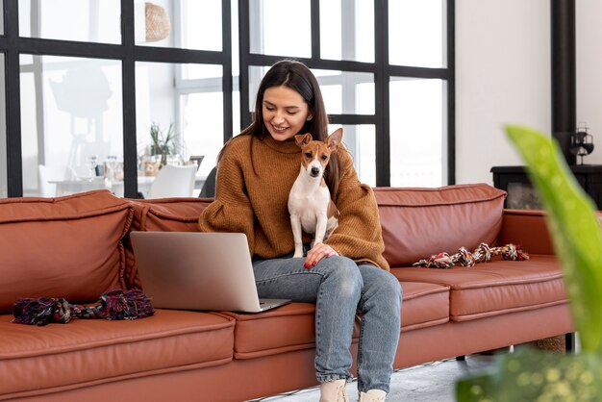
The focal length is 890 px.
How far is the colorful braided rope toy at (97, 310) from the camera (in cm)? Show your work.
Endpoints: (12, 312), (151, 303)
Physical size ≈ 37.5 cm
Size in the image = √((151 − 12)² + (312 − 303)²) = 139 px
Depth = focal length × physical size ÷ size in the image = 890 × 37.5 ÷ 139 = 240.1 cm
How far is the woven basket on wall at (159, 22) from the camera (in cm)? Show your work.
Endpoints: (152, 2), (153, 42)
Physical size ≈ 26.2 cm
Size in the image = √((153 − 152)² + (42 − 2)²) = 40 px
Depth = focal length × physical size ÷ size in the image = 890 × 26.2 ÷ 40 = 583.0 cm
